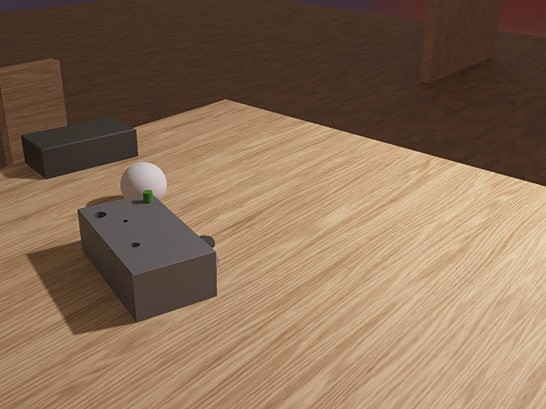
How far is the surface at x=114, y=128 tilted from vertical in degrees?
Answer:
89
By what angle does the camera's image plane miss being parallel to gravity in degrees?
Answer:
26
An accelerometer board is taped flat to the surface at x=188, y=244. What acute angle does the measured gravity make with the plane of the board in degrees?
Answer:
90
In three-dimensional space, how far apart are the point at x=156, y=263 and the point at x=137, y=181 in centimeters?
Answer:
16
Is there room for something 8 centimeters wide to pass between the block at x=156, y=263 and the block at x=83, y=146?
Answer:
Yes
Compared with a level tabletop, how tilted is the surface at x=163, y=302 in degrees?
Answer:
90
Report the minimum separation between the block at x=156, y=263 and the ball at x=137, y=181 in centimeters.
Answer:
3
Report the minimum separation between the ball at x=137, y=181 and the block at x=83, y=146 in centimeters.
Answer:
9
